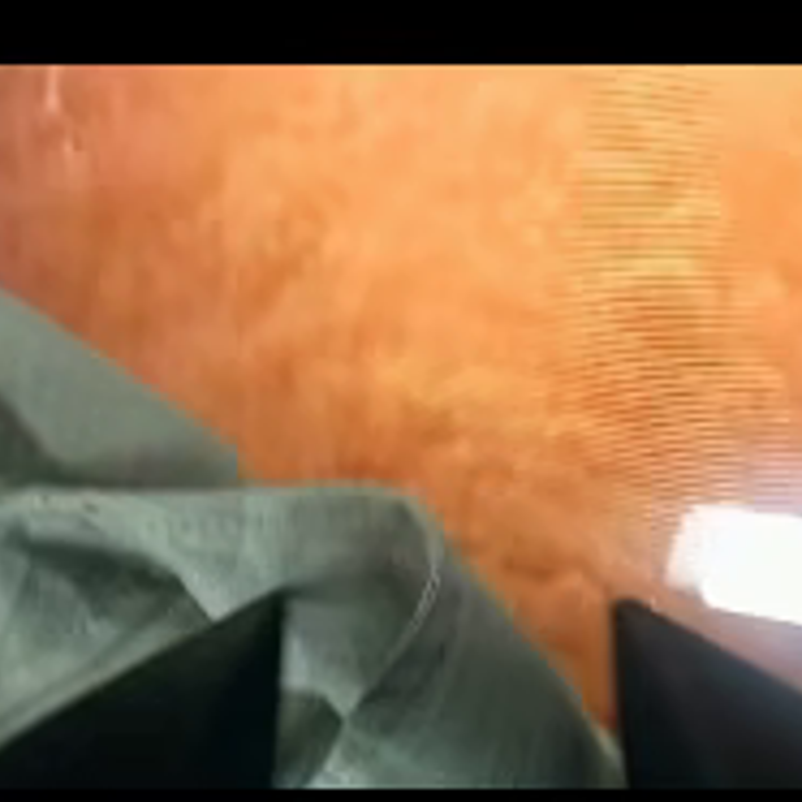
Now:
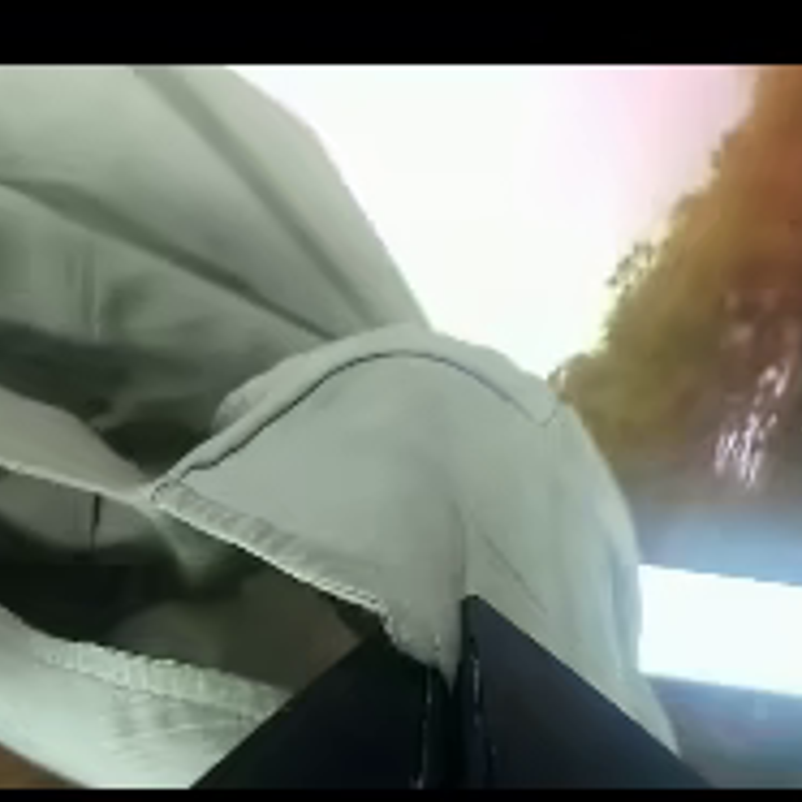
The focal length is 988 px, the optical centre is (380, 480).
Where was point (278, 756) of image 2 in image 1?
on the gripper
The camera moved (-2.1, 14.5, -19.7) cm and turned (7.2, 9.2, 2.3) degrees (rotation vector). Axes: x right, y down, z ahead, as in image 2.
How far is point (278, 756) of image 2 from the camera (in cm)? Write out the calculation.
Match in image 1: it moves with the camera, so can't triangulate
Depth ≈ 10.5 cm
